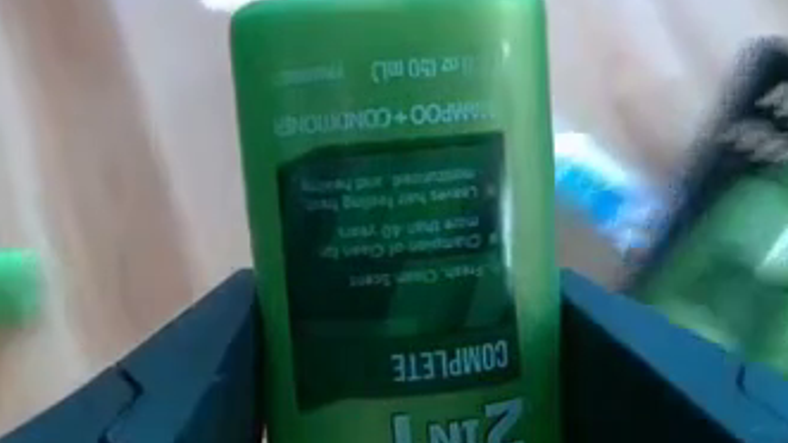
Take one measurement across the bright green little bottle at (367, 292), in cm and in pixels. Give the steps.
Actual span ≈ 3.4 cm
Opposite edges: (259, 298), (557, 282)
Span in the image = √((557 - 259)² + (298 - 282)²) = 298 px
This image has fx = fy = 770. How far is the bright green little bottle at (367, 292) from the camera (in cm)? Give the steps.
Distance = focal length × actual span / span in the image = 770 × 3.4 / 298 = 8.8 cm
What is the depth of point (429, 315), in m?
0.082
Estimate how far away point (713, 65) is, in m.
0.323
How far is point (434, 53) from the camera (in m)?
0.083
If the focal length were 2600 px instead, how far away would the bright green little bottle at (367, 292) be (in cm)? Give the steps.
Distance = focal length × actual span / span in the image = 2600 × 3.4 / 298 = 29.7 cm
